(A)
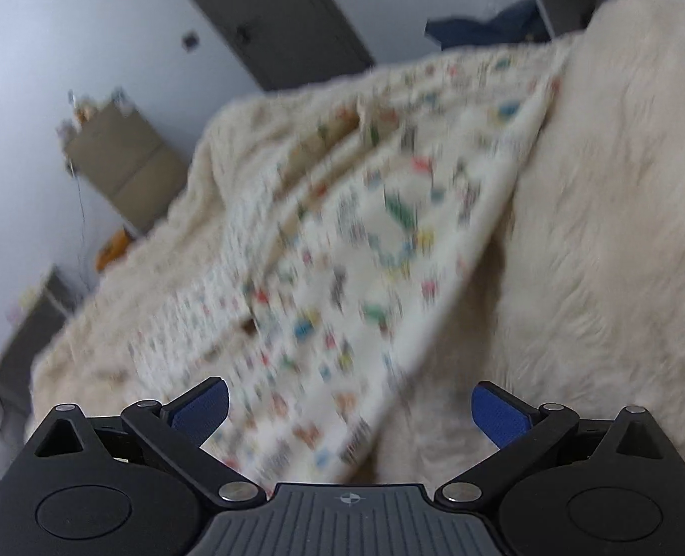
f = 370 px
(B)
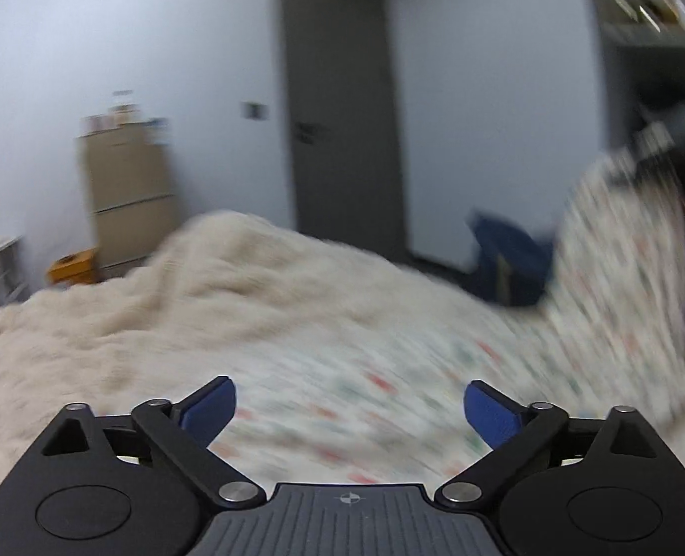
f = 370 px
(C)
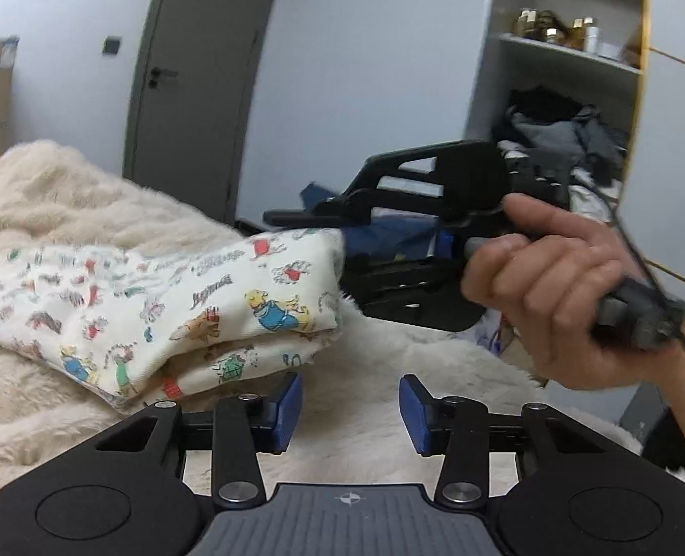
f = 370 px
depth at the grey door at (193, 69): 6.1 feet.
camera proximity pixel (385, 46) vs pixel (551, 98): Pixel (551, 98).
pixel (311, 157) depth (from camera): 6.9 feet.
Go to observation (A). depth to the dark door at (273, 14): 6.5 feet.
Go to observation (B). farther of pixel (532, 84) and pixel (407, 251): Pixel (407, 251).
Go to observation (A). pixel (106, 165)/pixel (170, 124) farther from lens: Pixel (170, 124).
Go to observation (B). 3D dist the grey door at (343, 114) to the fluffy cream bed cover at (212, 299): 6.6 feet.
